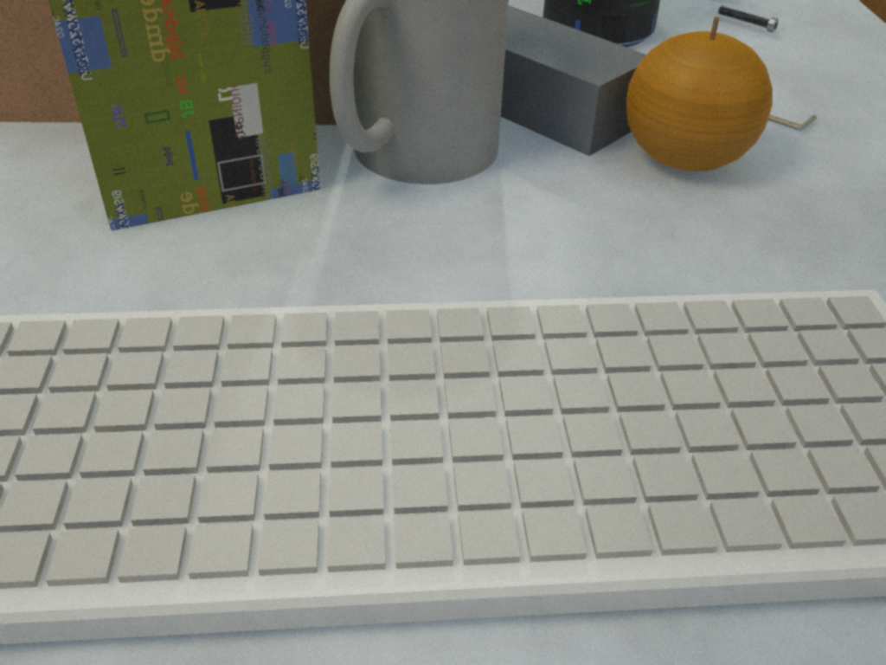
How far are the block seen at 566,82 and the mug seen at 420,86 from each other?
Approximately 87 mm.
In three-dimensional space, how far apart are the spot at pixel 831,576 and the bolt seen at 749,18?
It's about 450 mm.
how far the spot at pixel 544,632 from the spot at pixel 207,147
That's roughly 254 mm.
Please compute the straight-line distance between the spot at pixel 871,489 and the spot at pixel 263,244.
That's roughly 257 mm.
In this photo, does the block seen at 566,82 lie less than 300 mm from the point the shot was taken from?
No.
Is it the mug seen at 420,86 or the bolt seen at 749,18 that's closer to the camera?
The mug is nearer the lens.
